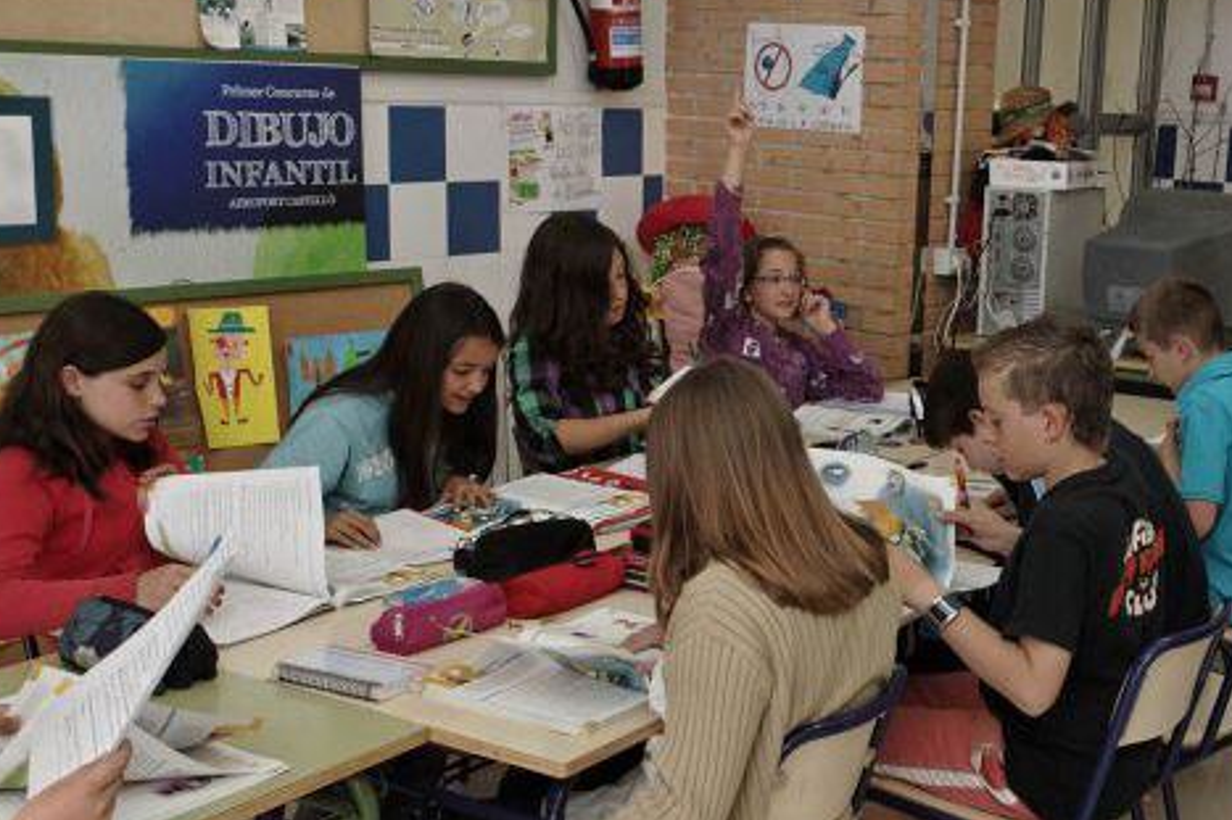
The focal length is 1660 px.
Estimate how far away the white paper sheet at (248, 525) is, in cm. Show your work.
Endpoints: (144, 532), (326, 532)
Actual span ≈ 27.3 cm
Apparent span = 326 - 144 = 182 px
Distance from the camera = focal length × actual span / apparent span = 1660 × 27.3 / 182 = 249.0 cm
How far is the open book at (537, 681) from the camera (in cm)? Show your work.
Endpoints: (426, 688), (647, 708)
Actual span ≈ 29.2 cm
Apparent span = √((647 - 426)² + (708 - 688)²) = 222 px
Distance from the camera = focal length × actual span / apparent span = 1660 × 29.2 / 222 = 218.3 cm
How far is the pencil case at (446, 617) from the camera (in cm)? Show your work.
Endpoints: (368, 637), (504, 591)
Actual span ≈ 20.4 cm
Apparent span = √((504 - 368)² + (637 - 591)²) = 144 px
Distance from the camera = focal length × actual span / apparent span = 1660 × 20.4 / 144 = 235.2 cm
